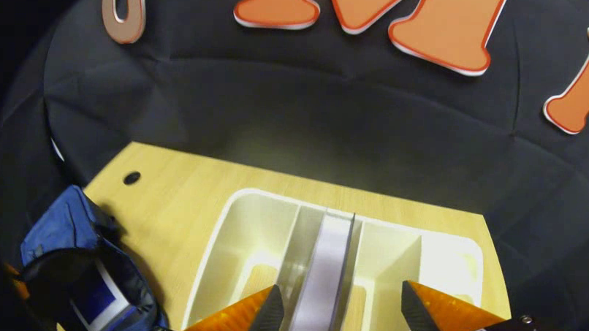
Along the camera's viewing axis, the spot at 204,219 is 46.3 centimetres out.
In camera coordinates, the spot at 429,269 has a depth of 22.0 centimetres.
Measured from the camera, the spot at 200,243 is 41.5 centimetres away.
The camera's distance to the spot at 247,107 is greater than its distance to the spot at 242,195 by 13.5 centimetres.
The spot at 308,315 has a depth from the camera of 13.2 centimetres.
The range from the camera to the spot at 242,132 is 49.1 centimetres.
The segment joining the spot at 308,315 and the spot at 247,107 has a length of 39.3 centimetres.
